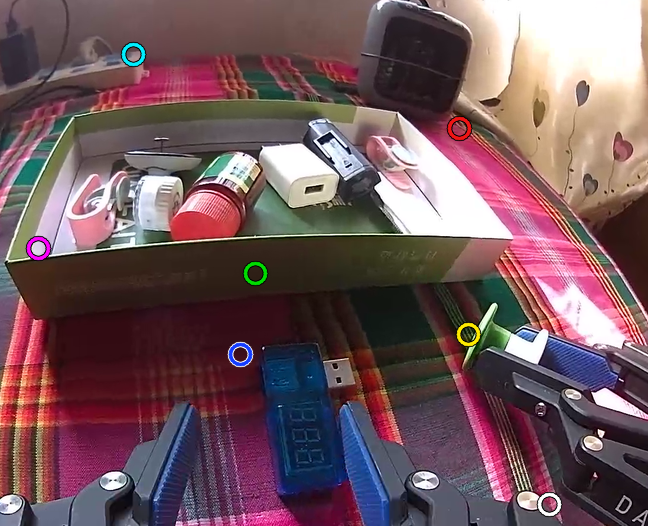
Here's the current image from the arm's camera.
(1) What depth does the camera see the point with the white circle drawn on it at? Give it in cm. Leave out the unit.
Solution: 11.8
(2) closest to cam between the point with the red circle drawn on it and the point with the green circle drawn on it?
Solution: point with the green circle drawn on it
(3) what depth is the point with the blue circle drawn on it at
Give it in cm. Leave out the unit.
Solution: 13.9
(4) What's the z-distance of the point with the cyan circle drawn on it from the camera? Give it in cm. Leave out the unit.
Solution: 34.9
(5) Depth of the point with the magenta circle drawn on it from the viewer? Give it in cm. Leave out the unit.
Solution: 12.8
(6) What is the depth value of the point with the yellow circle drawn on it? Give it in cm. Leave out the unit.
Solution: 17.6
